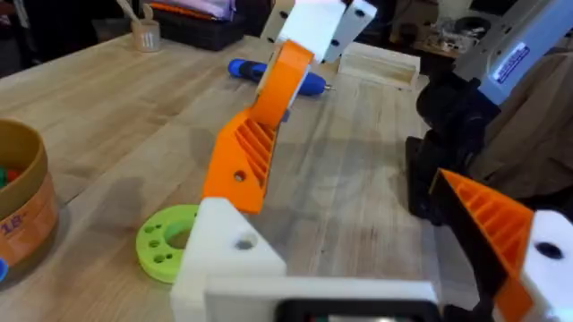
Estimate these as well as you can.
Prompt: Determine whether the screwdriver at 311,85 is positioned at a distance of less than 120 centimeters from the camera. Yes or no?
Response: yes

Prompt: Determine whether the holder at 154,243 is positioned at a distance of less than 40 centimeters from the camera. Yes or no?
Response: yes

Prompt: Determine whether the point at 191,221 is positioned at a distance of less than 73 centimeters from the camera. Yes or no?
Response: yes

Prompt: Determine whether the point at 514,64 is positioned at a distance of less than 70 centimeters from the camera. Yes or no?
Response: yes

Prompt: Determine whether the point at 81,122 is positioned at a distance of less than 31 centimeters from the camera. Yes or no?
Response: no

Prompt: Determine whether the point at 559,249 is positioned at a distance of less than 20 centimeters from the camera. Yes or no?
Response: yes

